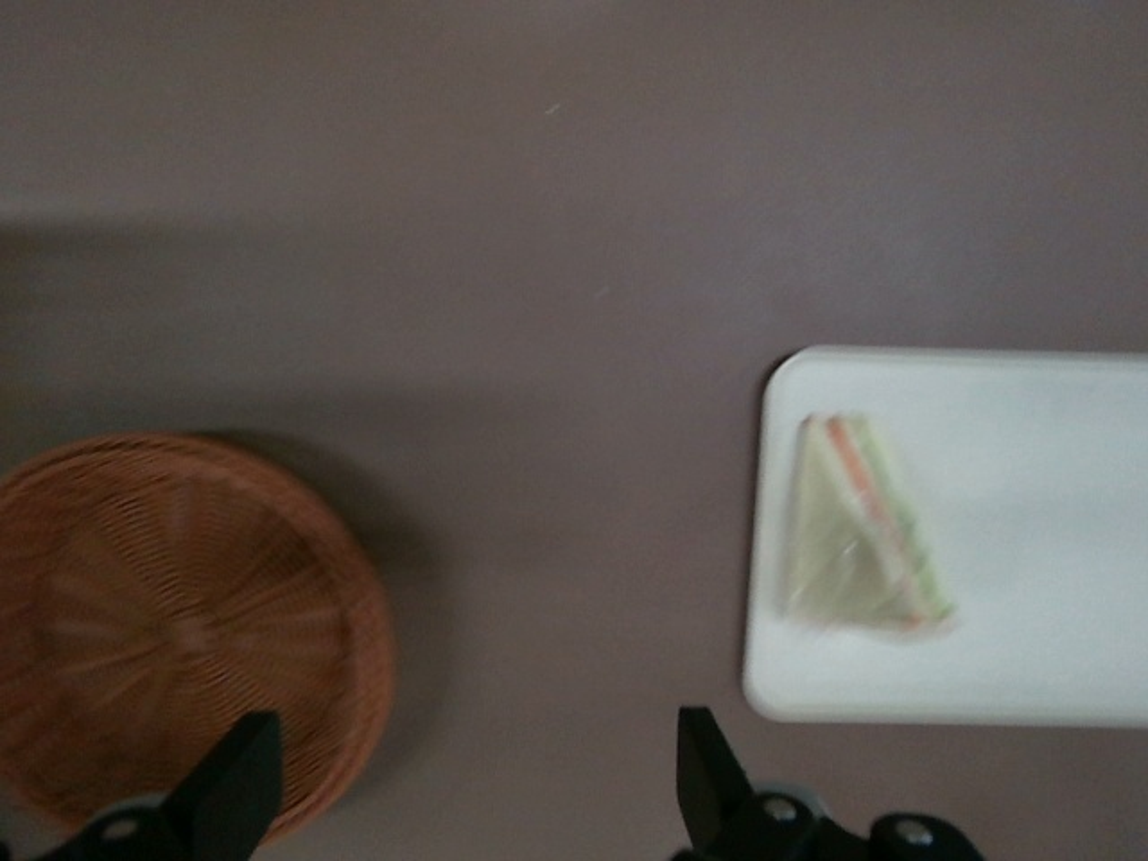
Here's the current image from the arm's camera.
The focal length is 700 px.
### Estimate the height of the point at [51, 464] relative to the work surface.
0.052 m

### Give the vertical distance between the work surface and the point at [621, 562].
0.000 m

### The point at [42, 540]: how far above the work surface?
0.021 m

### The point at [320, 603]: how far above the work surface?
0.016 m

